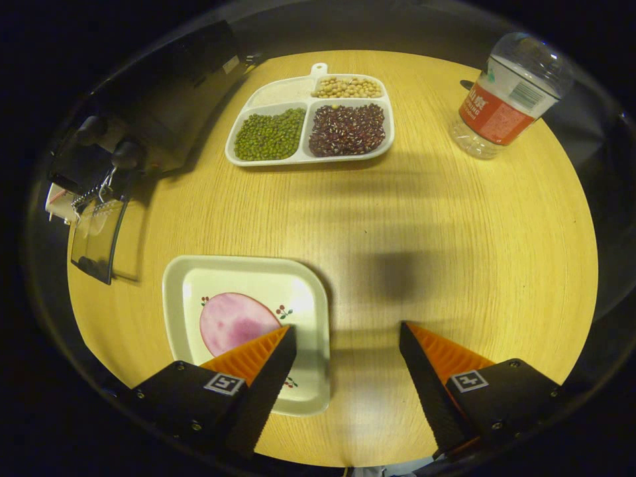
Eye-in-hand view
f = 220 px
| distance the point at (x=286, y=302) to the point at (x=342, y=195) (metres) | 0.108 |
| the point at (x=258, y=136) z distance from camera (metres) | 0.190 |
| sensor-to-point at (x=497, y=226) distance (metres) | 0.143 |
